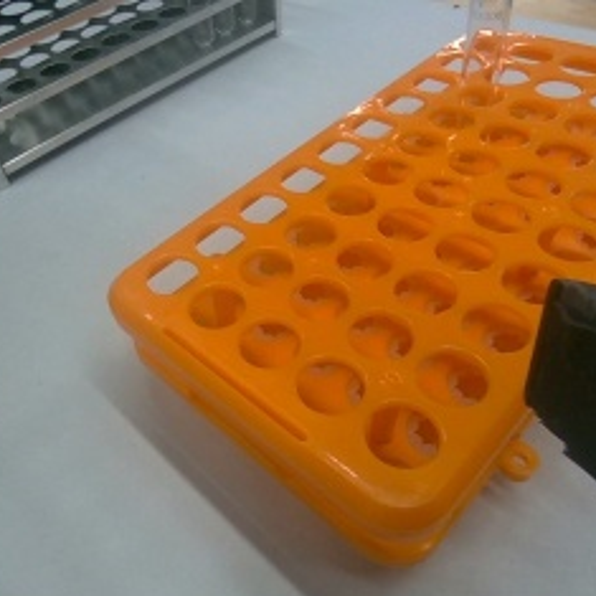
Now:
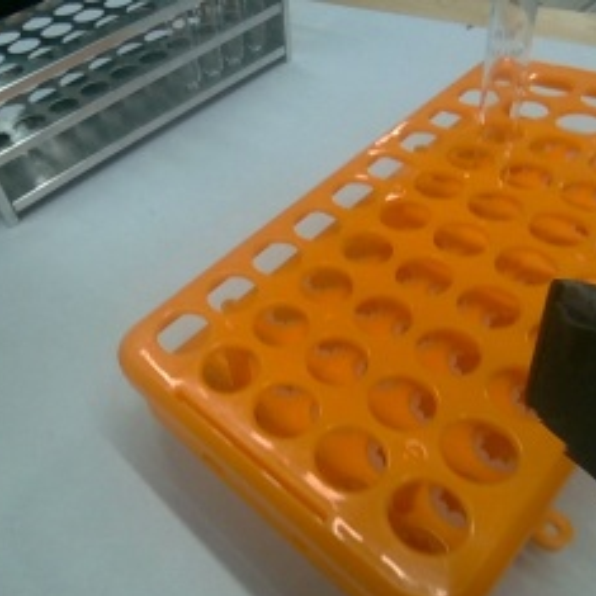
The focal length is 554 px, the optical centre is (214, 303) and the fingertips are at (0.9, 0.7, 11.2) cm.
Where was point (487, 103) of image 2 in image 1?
[469, 70]
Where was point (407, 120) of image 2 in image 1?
[393, 85]
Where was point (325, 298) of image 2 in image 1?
[310, 244]
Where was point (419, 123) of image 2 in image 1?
[405, 88]
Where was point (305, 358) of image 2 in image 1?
[289, 298]
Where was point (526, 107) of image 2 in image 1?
[507, 75]
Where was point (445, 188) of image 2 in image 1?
[427, 147]
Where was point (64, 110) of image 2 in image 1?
[56, 74]
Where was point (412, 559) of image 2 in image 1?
[386, 471]
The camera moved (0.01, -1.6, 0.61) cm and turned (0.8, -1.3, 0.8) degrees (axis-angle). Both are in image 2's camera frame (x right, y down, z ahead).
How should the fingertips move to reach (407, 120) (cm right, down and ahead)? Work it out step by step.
Match in image 1: (393, 85)
Lens distortion: small
Without the rotation = (393, 85) rotated by (-0.8, 1.3, -0.8) degrees = (403, 90)
Shift in y = 90 - 120 = -30 px
Pixels from centre = 90 - 303 = -213 px
Depth = (focal length * move down - pixels from centre * move ahead) / shift = (554 * (-1.6) - (-213) * 0.61) / (-30) = (-886.4 - (-129.93)) / (-30) = -756.47 / (-30) = 25.2 cm
Right of the camera = (x - centre x) * depth / focal length = (407 - 214) * 25.2 / 554 = 8.8 cm
Down from the camera = (y - centre y) * depth / focal length = (120 - 303) * 25.2 / 554 = -8.3 cm
From the fingertips = (right, down, depth) - fingertips = (8.8, -8.3, 25.2) - (0.9, 0.7, 11.2) = (7.9, -9.0, 14.0) cm
Between the fingers? no
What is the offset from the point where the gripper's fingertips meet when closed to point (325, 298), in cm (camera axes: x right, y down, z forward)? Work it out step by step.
Match in image 1: (310, 244)
Lens distortion: small
Without the rotation = (310, 244) rotated by (-0.8, 1.3, -0.8) degrees = (322, 250)
Shift in y = 250 - 298 = -48 px
Pixels from centre = 250 - 303 = -53 px
Depth = (focal length * move down - pixels from centre * move ahead) / shift = (554 * (-1.6) - (-53) * 0.61) / (-48) = (-886.4 - (-32.33)) / (-48) = -854.07 / (-48) = 17.8 cm
Right of the camera = (x - centre x) * depth / focal length = (325 - 214) * 17.8 / 554 = 3.6 cm
Down from the camera = (y - centre y) * depth / focal length = (298 - 303) * 17.8 / 554 = -0.2 cm
From the fingertips = (right, down, depth) - fingertips = (3.6, -0.2, 17.8) - (0.9, 0.7, 11.2) = (2.7, -0.9, 6.6) cm
Between the fingers? no
